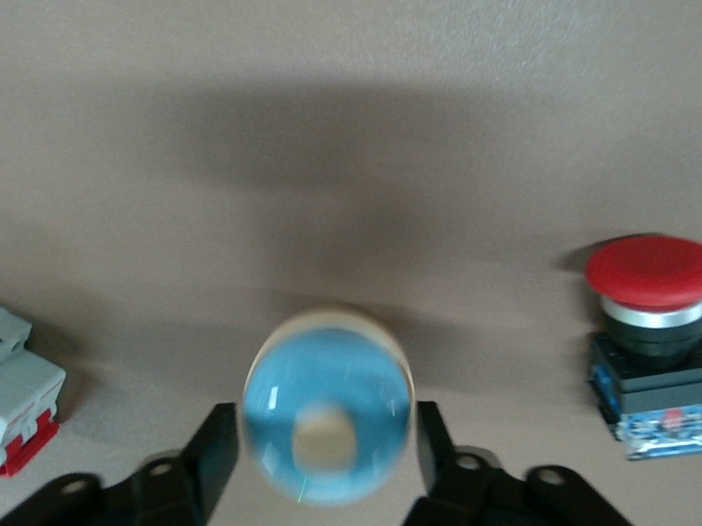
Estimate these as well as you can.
**I want to know how far the point at (34, 86) is from the camera. Tell me briefly.**
About 15.1 centimeters.

**Of the two, the point at (557, 445) and the point at (438, 229), which is closest to the camera? Answer in a sentence.**
The point at (438, 229) is closer.

**Can you tell how far the point at (214, 489) is from the camera? Answer in a sentence.**
I'd say 12.9 centimeters.

**Could you check if the point at (576, 19) is closer to the camera than 8 centimeters?**
No.

**If I'm looking through this camera, how far away is the point at (353, 197)? Answer in a sentence.**
That's 15.5 centimeters.

**Estimate the true distance between the point at (557, 445) and the point at (353, 197). Tell me briefly.**
Approximately 14.3 centimeters.

